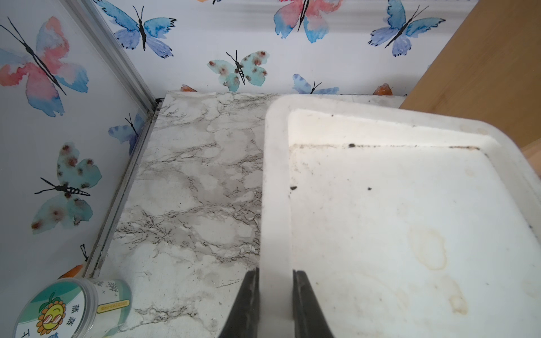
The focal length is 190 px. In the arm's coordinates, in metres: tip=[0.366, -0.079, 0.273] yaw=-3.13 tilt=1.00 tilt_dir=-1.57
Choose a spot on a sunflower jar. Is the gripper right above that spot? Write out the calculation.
Sunflower jar: pixel (70, 307)
Going straight down, the gripper lands at: (272, 278)
Gap right in the picture ≈ -0.247 m
Gap up in the picture ≈ -0.021 m
Picture right, in the arm's axes = (cos(yaw), sin(yaw)) = (cos(-3.13), sin(-3.13)) = (-1.000, -0.012)
Picture up, in the arm's axes = (-sin(yaw), cos(yaw)) = (0.012, -1.000)
Move = gap right × picture right + gap up × picture up = -0.247 × (-1.000, -0.012) + (-0.021) × (0.012, -1.000) = (0.247, 0.024) m
Goal = tip + move = (0.366, -0.079) + (0.247, 0.024) = (0.613, -0.055) m
Length of the move = √(0.247² + 0.024²) = 0.248 m
Lined up (within 0.02 m)? 0.248 ≥ 0.02, so no
